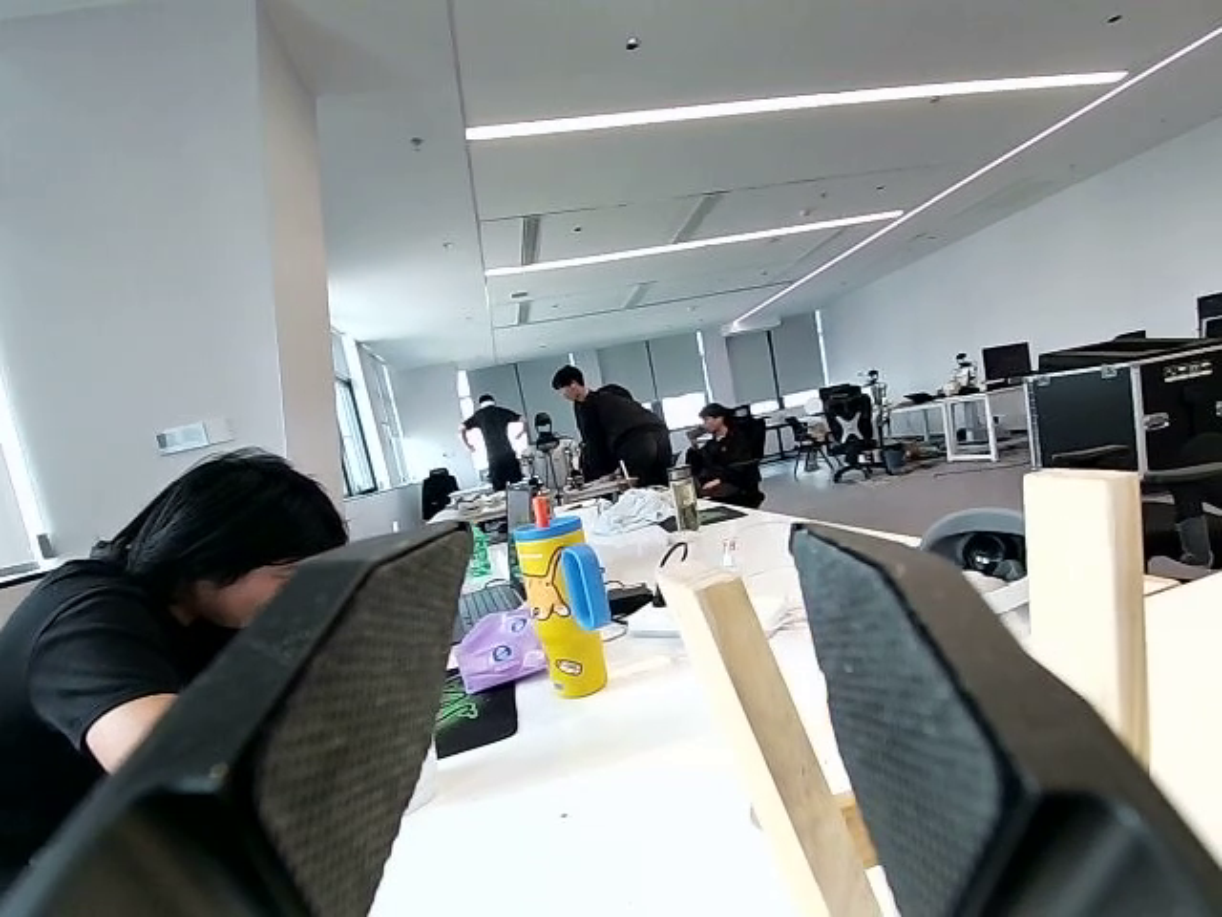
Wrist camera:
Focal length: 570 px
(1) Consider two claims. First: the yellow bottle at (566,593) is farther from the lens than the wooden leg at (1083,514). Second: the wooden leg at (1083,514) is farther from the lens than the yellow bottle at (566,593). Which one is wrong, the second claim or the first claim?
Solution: the second claim
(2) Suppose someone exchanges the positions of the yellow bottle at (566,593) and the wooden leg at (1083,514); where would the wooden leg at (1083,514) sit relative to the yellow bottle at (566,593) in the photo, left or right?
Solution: left
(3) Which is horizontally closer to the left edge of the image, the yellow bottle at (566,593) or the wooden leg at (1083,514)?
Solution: the yellow bottle
